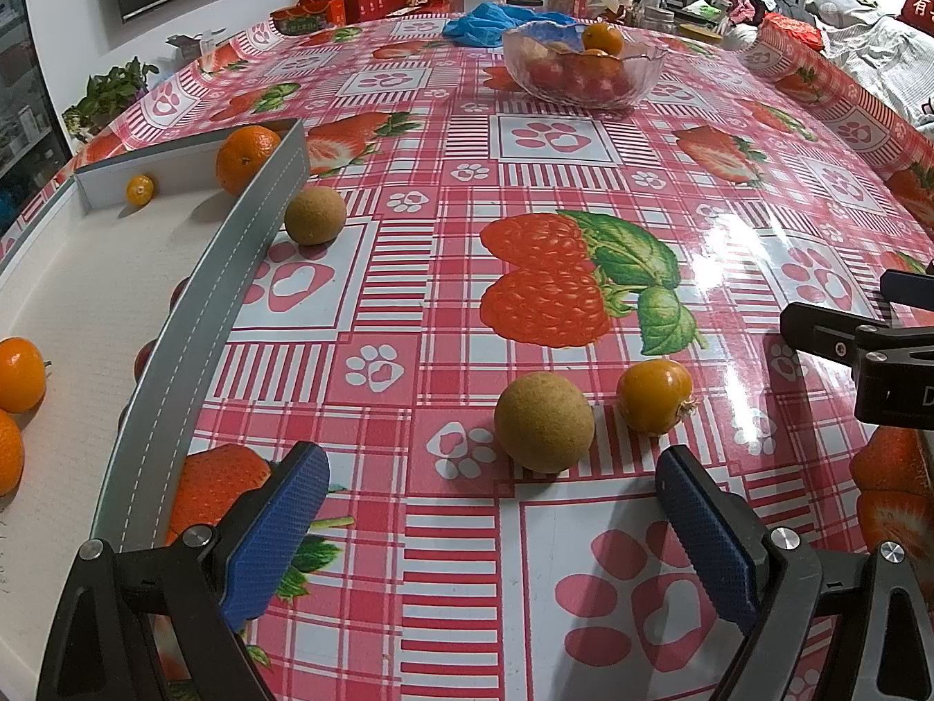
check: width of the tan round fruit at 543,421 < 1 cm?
No
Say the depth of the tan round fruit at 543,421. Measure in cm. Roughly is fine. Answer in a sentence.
The tan round fruit at 543,421 is at a depth of 10 cm.
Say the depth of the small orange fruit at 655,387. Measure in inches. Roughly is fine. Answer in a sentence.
Looking through the camera, the small orange fruit at 655,387 is about 4 in away.
